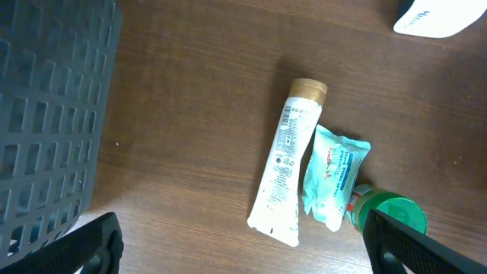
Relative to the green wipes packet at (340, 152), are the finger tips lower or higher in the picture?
The finger tips are lower in the picture.
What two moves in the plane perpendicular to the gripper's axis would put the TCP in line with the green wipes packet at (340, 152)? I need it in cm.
It's 12.5 cm right and 8.6 cm down.
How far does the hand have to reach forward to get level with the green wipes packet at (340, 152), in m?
0.209 m.
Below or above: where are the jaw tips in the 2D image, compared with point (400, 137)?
The jaw tips appear below point (400, 137) in the 2D image.
